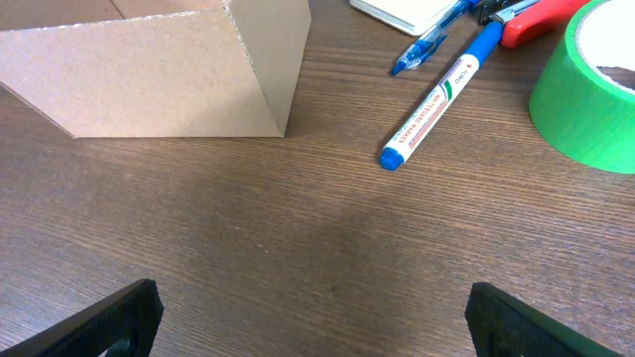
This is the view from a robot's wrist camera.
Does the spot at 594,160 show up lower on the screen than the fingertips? No.
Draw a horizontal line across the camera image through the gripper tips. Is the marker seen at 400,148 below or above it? Above.
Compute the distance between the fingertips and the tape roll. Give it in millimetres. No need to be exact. 170mm.
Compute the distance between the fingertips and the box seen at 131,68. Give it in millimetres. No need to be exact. 173mm.
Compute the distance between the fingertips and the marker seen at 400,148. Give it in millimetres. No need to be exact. 125mm.
